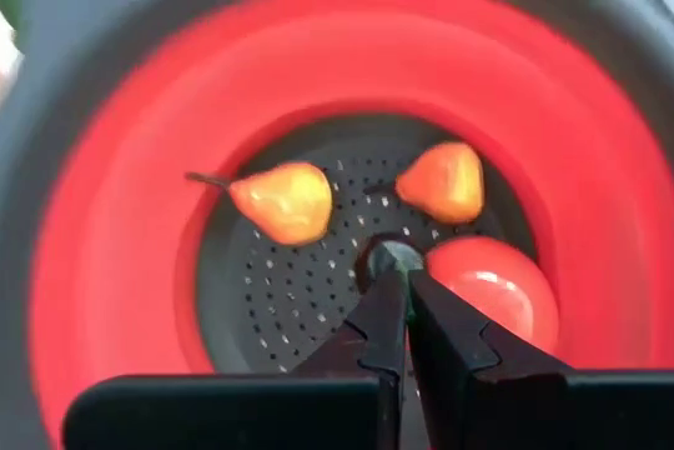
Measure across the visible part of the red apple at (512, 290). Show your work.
Actual span ≈ 4.5 cm
Endpoints: (444, 243), (558, 322)
Span in the image = √((558 - 444)² + (322 - 243)²) = 139 px
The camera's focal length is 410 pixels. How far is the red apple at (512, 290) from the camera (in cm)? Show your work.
Depth = focal length × actual span / span in the image = 410 × 4.5 / 139 = 13.3 cm
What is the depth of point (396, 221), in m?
0.172
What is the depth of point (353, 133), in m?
0.168
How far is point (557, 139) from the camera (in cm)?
13.7
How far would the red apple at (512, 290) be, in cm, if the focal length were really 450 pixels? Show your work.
Depth = focal length × actual span / span in the image = 450 × 4.5 / 139 = 14.6 cm
